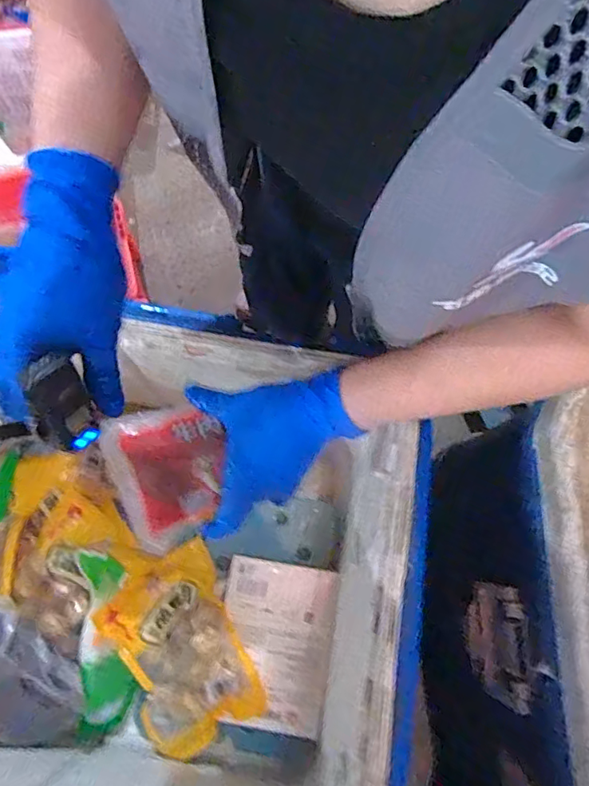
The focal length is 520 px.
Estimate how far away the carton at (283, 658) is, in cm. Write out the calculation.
Opposite edges: (286, 563), (267, 731)
Actual size ~ 21.4 cm
Apparent size = sqrt((286 - 267)**2 + (731 - 563)**2) = 169 px
Depth = focal length * actual size / apparent size = 520 * 21.4 / 169 = 65.8 cm
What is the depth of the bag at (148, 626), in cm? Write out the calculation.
Opposite edges: (175, 548), (244, 720)
Actual size ~ 23.1 cm
Apparent size = sqrt((244 - 175)**2 + (720 - 548)**2) = 185 px
Depth = focal length * actual size / apparent size = 520 * 23.1 / 185 = 64.9 cm
